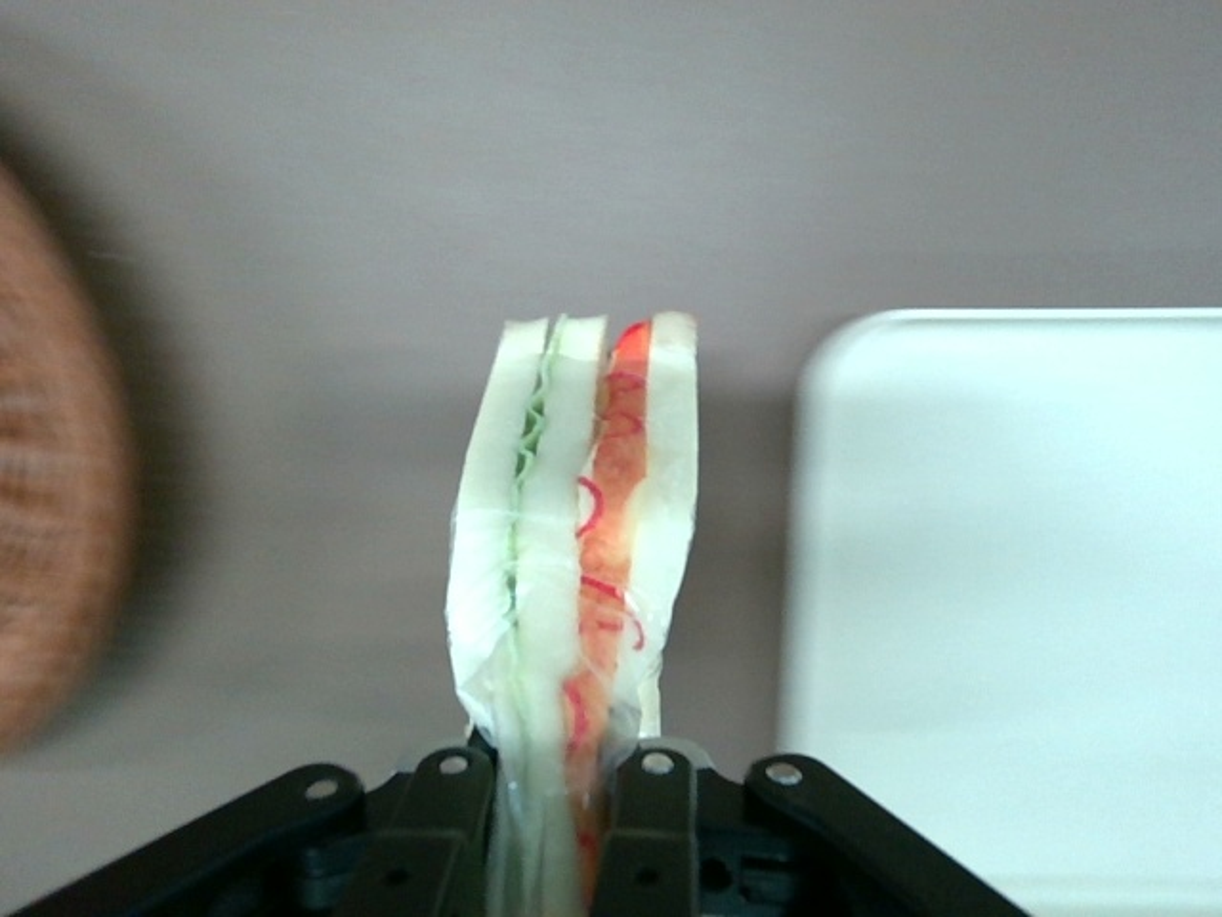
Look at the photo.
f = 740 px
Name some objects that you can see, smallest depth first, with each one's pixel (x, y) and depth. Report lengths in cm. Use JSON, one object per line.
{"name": "brown wicker basket", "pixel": [67, 501], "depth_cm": 23.9}
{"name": "white tray", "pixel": [1005, 608], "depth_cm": 29.8}

